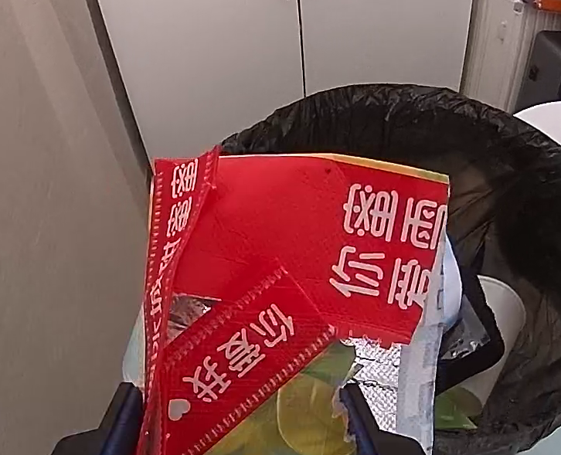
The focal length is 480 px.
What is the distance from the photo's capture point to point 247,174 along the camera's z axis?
124 millimetres

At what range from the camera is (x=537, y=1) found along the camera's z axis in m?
0.916

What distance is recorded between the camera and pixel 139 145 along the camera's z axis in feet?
4.734

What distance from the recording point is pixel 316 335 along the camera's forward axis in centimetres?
12.3

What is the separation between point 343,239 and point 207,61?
122.1 centimetres

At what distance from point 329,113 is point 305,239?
0.205 m

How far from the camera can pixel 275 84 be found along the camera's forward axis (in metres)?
1.328

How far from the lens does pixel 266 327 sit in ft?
0.393

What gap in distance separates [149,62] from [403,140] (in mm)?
1051

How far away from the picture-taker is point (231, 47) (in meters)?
1.220

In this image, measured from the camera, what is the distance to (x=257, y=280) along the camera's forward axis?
119mm

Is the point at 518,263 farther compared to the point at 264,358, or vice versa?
the point at 518,263

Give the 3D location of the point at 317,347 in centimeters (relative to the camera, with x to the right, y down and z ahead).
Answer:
(1.0, 3.1, 12.3)

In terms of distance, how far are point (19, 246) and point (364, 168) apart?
584 millimetres

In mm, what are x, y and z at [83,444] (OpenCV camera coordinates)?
(-40, 44, 84)

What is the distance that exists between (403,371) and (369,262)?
34 mm

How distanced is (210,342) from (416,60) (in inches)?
53.88

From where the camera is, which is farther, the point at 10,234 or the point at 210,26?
the point at 210,26

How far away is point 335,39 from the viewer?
1.239 metres

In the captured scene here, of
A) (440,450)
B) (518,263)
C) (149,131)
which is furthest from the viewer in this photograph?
(149,131)

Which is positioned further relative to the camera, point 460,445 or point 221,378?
point 460,445

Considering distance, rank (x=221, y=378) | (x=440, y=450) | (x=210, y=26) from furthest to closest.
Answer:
1. (x=210, y=26)
2. (x=440, y=450)
3. (x=221, y=378)

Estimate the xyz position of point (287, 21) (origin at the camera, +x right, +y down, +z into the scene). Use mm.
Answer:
(26, -547, 1181)
